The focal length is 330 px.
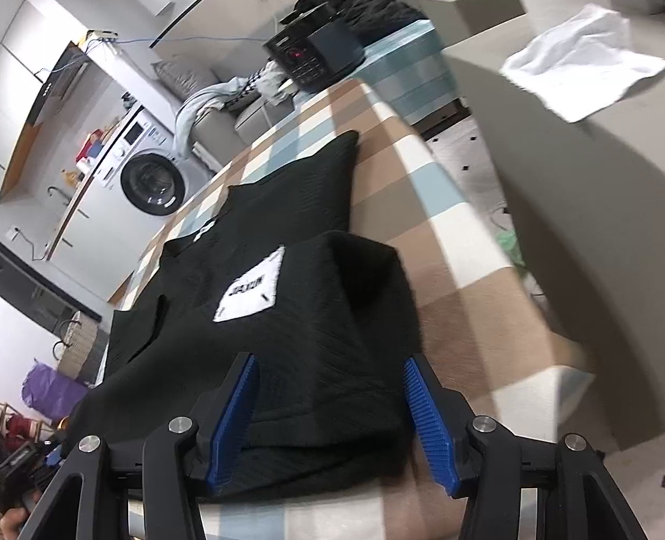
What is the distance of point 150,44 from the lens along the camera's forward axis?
208.7cm

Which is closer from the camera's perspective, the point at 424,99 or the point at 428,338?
the point at 428,338

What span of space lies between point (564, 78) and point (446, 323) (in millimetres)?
197

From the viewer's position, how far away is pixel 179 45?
2.218 metres

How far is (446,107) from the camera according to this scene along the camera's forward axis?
114.8cm

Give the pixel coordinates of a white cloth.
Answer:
(587, 68)

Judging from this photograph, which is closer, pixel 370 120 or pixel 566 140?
pixel 566 140

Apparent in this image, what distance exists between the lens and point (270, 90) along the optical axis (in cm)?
171.3

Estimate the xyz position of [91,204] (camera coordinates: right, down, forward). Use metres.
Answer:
(-2.263, -0.649, 2.401)

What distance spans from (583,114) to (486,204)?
79.4 centimetres

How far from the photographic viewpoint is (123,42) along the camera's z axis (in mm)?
1718

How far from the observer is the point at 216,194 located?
68.7 cm

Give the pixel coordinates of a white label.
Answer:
[250, 294]

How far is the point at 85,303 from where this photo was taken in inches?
121.79

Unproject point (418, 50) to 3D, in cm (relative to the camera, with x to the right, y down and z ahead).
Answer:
(31.7, -81.0, 96.7)

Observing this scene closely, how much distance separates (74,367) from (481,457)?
2.272 m

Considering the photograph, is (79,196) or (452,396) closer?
(452,396)

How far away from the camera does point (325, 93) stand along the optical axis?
0.661m

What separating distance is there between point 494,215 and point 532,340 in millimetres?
780
